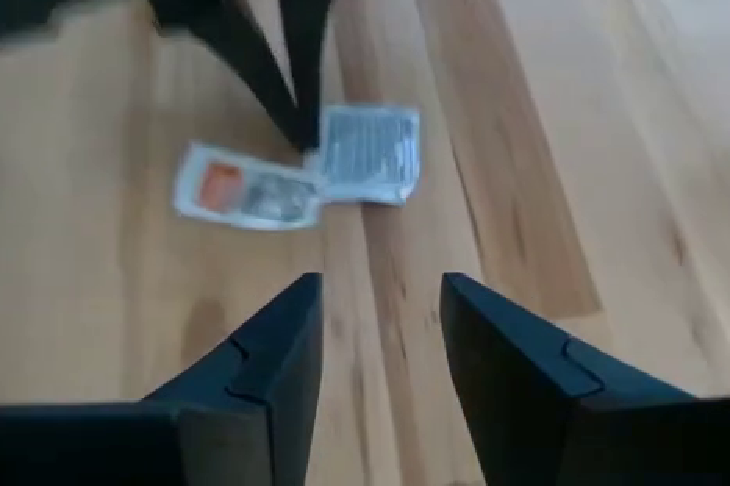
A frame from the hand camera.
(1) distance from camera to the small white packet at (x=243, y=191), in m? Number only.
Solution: 0.214
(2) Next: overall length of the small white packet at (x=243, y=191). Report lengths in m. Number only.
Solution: 0.062
